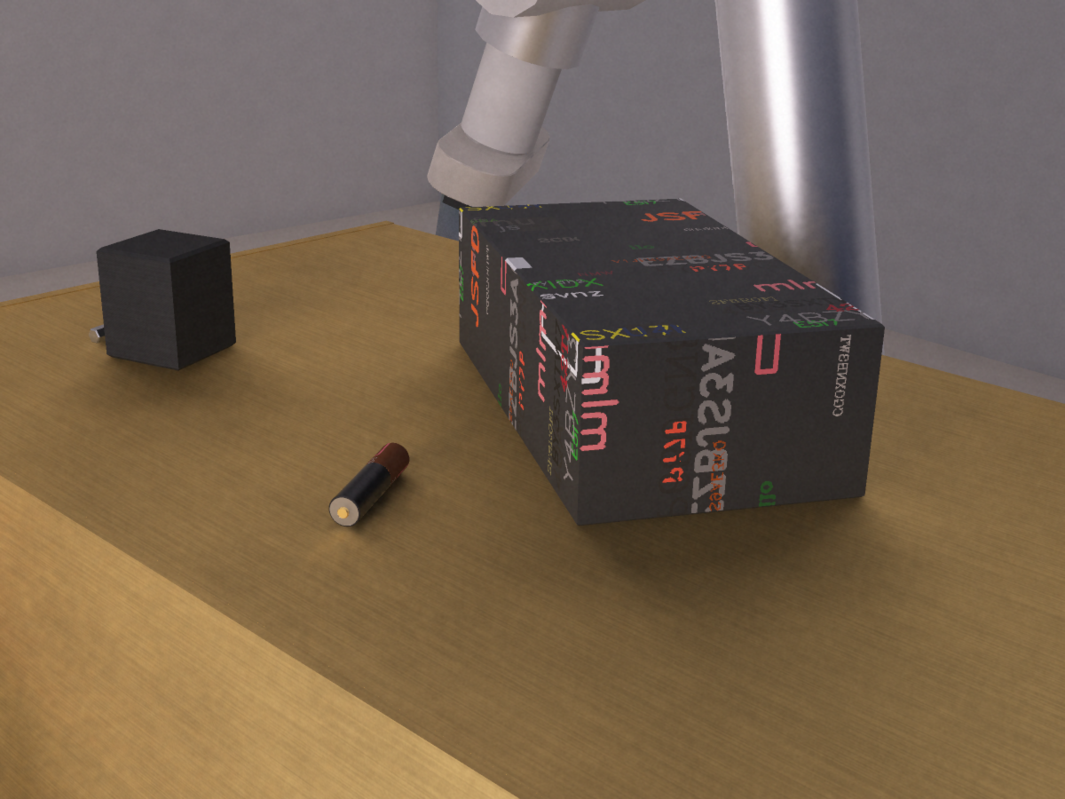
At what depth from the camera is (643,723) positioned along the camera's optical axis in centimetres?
32.0

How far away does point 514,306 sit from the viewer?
474 millimetres

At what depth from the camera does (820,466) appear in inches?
16.96

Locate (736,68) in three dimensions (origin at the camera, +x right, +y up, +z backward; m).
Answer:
(0.101, 0.164, -0.664)

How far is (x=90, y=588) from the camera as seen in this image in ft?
1.371

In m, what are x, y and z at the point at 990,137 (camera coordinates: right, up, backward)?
(1.107, 0.634, -3.247)

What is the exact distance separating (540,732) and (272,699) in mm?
82

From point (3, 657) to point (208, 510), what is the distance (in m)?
0.123

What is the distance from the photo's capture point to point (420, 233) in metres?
0.756

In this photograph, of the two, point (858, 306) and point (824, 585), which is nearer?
point (824, 585)

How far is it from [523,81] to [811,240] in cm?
24.8

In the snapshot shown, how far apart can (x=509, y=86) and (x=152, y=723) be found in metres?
0.522

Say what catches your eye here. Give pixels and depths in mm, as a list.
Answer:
- battery (368, 485): 420 mm

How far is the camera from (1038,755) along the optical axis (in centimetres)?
31.1

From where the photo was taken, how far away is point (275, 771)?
0.365m

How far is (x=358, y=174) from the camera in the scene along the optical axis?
4643 mm

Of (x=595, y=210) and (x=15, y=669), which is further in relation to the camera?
(x=595, y=210)

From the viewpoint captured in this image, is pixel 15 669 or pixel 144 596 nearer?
pixel 144 596
